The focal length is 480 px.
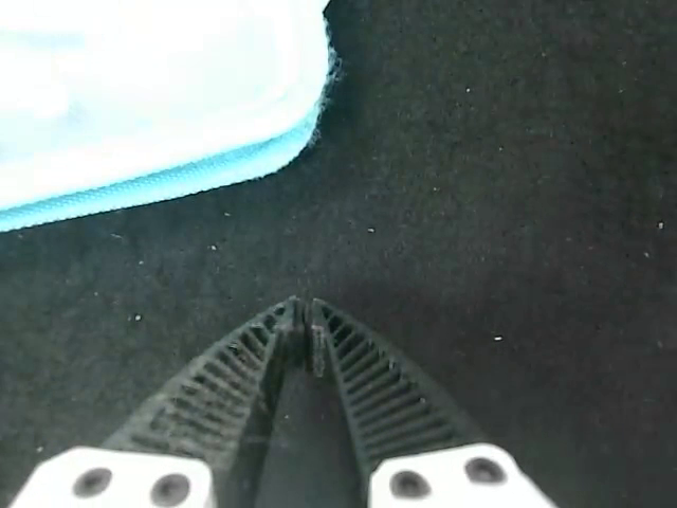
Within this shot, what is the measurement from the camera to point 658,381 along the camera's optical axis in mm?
139

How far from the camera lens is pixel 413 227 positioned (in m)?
0.141

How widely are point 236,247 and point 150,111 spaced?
0.048 meters

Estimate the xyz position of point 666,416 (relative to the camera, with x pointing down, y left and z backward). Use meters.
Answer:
(0.049, -0.097, -0.138)

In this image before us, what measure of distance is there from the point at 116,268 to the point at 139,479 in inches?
3.09

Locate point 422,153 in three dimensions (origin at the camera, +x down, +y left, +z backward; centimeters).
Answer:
(-2.8, -2.7, -14.3)

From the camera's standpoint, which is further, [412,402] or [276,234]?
[276,234]

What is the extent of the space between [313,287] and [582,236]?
0.081 meters

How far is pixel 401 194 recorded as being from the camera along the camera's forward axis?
0.142 meters

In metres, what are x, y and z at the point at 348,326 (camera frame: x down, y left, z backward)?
(0.020, -0.004, -0.120)

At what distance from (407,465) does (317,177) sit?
0.283 feet

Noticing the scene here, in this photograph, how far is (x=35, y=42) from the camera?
14.4 centimetres

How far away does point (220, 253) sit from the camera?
0.461 feet

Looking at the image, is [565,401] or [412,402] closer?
[412,402]

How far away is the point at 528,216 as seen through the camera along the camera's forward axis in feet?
0.467

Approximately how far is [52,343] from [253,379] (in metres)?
0.073

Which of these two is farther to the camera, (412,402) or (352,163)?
(352,163)

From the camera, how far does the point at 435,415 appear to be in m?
0.092

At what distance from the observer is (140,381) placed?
13.7 centimetres

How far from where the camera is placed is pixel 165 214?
0.141 metres

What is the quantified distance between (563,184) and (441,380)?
68mm
